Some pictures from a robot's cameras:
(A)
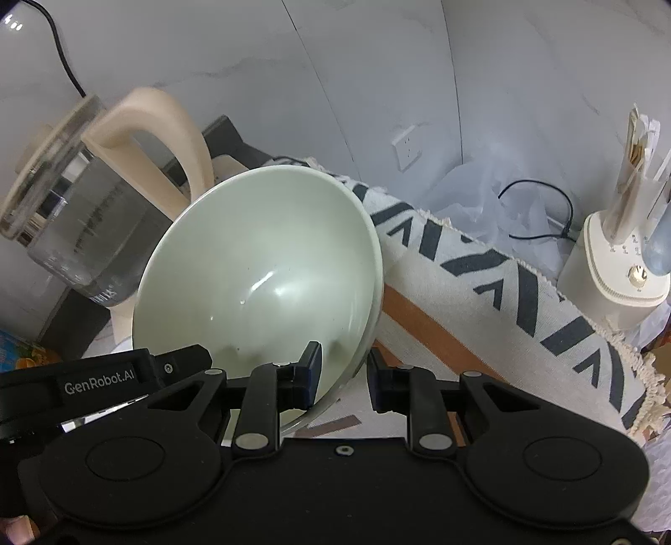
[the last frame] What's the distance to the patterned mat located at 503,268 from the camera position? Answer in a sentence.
Relative to the camera, the patterned mat located at 503,268 sits at a depth of 18.4 centimetres.

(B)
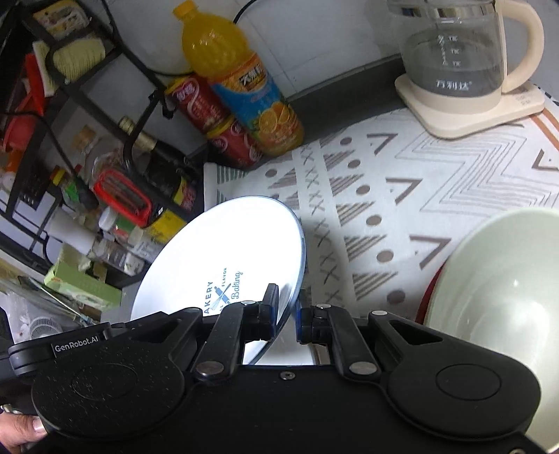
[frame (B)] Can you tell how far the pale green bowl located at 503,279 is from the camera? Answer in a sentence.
The estimated depth of the pale green bowl located at 503,279 from the camera is 13.7 centimetres.

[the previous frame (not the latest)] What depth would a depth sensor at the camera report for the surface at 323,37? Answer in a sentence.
The estimated depth of the surface at 323,37 from the camera is 37.4 centimetres.

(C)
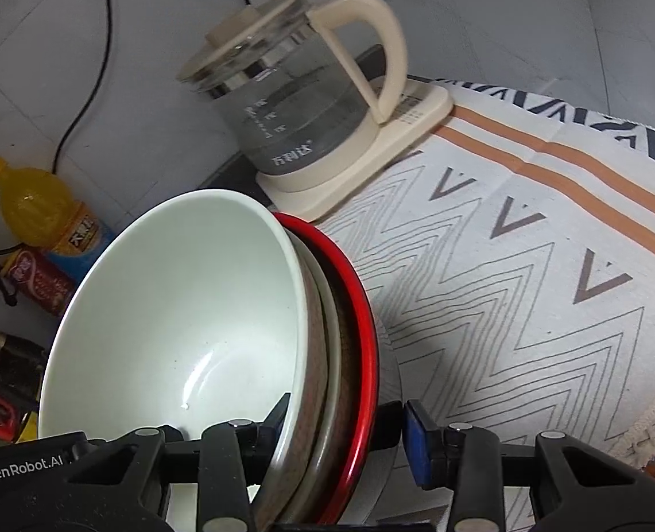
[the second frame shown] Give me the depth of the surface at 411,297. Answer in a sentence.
The distance between the lens and the surface at 411,297 is 21.2 centimetres.

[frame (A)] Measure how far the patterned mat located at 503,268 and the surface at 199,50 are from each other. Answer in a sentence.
The real-world distance between the patterned mat located at 503,268 and the surface at 199,50 is approximately 40.6 centimetres.

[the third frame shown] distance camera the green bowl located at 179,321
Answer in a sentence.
The green bowl located at 179,321 is at a depth of 19.0 centimetres.

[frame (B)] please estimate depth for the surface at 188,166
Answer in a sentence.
Along the camera's viewing axis, the surface at 188,166 is 38.7 centimetres out.

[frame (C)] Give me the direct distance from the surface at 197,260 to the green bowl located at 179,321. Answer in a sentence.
distance from the surface at 197,260 to the green bowl located at 179,321 is roughly 3.3 centimetres

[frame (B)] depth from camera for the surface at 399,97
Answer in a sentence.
Along the camera's viewing axis, the surface at 399,97 is 33.1 centimetres out.

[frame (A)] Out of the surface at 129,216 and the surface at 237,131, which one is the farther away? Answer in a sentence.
As for the surface at 129,216 and the surface at 237,131, the farther away is the surface at 237,131.

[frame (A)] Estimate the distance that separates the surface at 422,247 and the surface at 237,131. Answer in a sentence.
The 3D distance between the surface at 422,247 and the surface at 237,131 comes to 32.7 centimetres.

